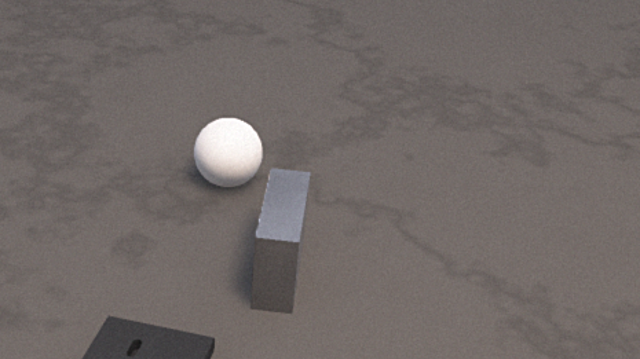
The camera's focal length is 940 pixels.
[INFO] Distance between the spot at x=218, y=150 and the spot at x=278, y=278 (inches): 4.3
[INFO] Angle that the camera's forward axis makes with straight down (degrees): 59
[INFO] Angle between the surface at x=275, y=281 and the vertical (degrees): 0
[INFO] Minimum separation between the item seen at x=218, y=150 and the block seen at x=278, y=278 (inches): 1.6
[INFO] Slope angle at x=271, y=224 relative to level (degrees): 0
